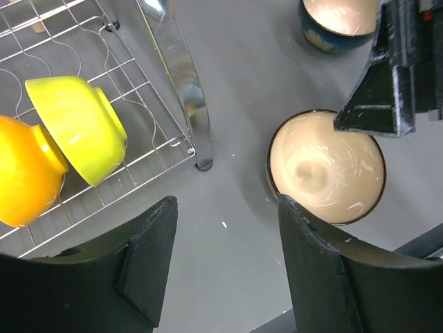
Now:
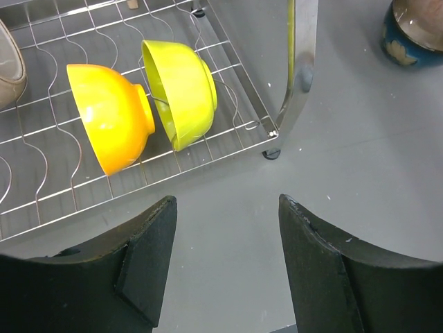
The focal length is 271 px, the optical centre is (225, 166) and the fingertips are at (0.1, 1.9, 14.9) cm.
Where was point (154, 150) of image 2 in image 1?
[76, 185]
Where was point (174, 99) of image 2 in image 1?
[65, 143]
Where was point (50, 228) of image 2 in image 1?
out of view
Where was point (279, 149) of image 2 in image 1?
[211, 159]
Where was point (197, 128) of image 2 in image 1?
[106, 162]
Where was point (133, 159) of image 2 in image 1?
[49, 202]
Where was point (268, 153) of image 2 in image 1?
[200, 165]
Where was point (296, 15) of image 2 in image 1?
[158, 40]
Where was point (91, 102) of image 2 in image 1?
out of view
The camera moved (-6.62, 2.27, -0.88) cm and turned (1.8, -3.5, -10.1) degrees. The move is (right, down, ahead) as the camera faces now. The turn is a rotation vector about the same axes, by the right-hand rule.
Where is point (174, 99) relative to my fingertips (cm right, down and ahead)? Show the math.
Same point in image 1: (65, 143)
Lens distortion: small
Corrected for the turn = (65, 143) rotated by (-1.8, 3.5, 10.1) degrees = (92, 127)
Parallax in x = 92 - 174 = -82 px
Pixels from centre = 92 - 225 = -133 px
Depth = (focal length · move right - pixels from centre · move ahead) / parallax = (271 · (-6.62) - (-133) · (-0.88)) / (-82) = (-1794.02 - 117.04) / (-82) = -1911.06 / (-82) = 23.3 cm
Right of the camera = (x - centre x) · depth / focal length = (174 - 225) · 23.3 / 271 = -4.4 cm
Down from the camera = (y - centre y) · depth / focal length = (99 - 166) · 23.3 / 271 = -5.8 cm
Offset = (right, down, depth) - fingertips = (-4.4, -5.8, 23.3) - (0.1, 1.9, 14.9) = (-4.5, -7.7, 8.4) cm
Between the fingers? no
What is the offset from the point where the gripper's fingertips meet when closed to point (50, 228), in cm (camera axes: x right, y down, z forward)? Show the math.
Same point in image 1: out of view, so can't triangulate
Depth by eye ≈ 31.1 cm
Right of the camera ≈ -20.3 cm
Down from the camera ≈ 7.1 cm
Offset = (right, down, depth) - fingertips = (-20.3, 7.1, 31.1) - (0.1, 1.9, 14.9) = (-20.4, 5.2, 16.2) cm
Between the fingers? no
